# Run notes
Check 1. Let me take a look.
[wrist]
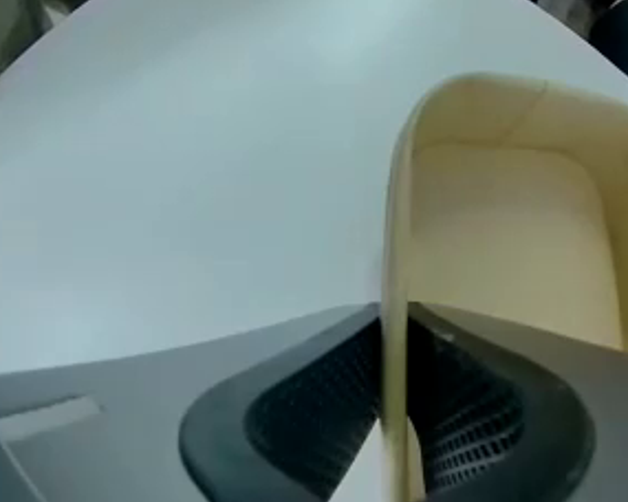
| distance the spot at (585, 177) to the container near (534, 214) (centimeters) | 3.4 |
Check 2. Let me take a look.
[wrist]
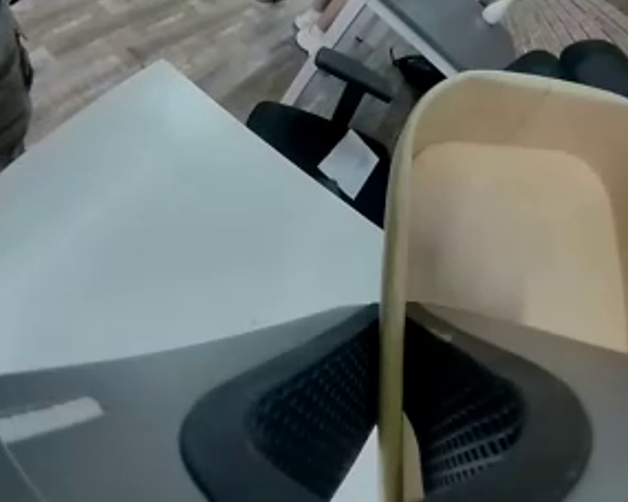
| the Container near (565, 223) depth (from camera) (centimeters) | 12.2 |
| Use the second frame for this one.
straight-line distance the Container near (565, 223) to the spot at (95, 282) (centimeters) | 33.8 |
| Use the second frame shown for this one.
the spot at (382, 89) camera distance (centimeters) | 78.9 |
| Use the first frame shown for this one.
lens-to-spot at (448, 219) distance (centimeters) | 13.1 |
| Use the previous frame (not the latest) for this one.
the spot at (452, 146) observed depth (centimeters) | 12.6 |
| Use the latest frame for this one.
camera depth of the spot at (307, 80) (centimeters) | 122.7 |
